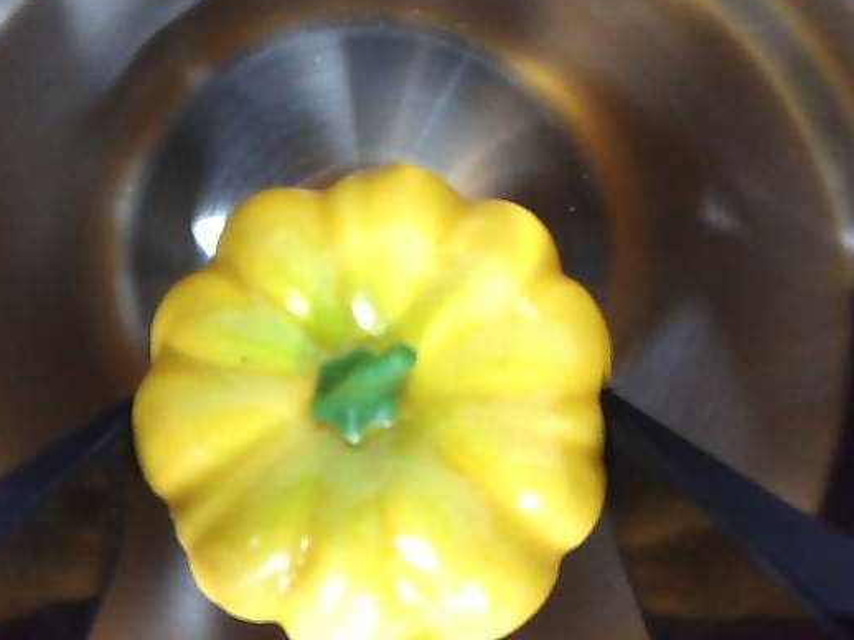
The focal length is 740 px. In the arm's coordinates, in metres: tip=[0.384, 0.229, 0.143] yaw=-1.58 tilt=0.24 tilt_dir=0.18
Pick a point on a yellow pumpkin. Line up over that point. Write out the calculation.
Yellow pumpkin: at (370, 411)
Spot straight below the gripper: (372, 420)
Gap right in the picture ~ 0.001 m
Gap up in the picture ~ 0.010 m
Picture right, in the arm's axes = (cos(yaw), sin(yaw)) = (cos(-1.58), sin(-1.58)) = (-0.009, -1.000)
Picture up, in the arm's axes = (-sin(yaw), cos(yaw)) = (1.000, -0.009)
Move = gap right * picture right + gap up * picture up = 0.001 * (-0.009, -1.000) + 0.010 * (1.000, -0.009) = (0.010, -0.001) m
Goal = tip + move = (0.384, 0.229) + (0.010, -0.001) = (0.394, 0.228) m
Distance to move = sqrt(0.010**2 + (-0.001)**2) = 0.010 m
Lined up before the move (within 0.02 m)? 0.010 < 0.02, so yes
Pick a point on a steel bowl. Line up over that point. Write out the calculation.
Steel bowl: at (25, 177)
Spot straight below the gripper: (372, 420)
Gap right in the picture ~ -0.066 m
Gap up in the picture ~ 0.038 m
Picture right, in the arm's axes = (cos(yaw), sin(yaw)) = (cos(-1.58), sin(-1.58)) = (-0.009, -1.000)
Picture up, in the arm's axes = (-sin(yaw), cos(yaw)) = (1.000, -0.009)
Move = gap right * picture right + gap up * picture up = -0.066 * (-0.009, -1.000) + 0.038 * (1.000, -0.009) = (0.039, 0.066) m
Goal = tip + move = (0.384, 0.229) + (0.039, 0.066) = (0.423, 0.295) m
Distance to move = sqrt(0.039**2 + 0.066**2) = 0.077 m
Lined up before the move (within 0.02 m)? 0.077 >= 0.02, so no
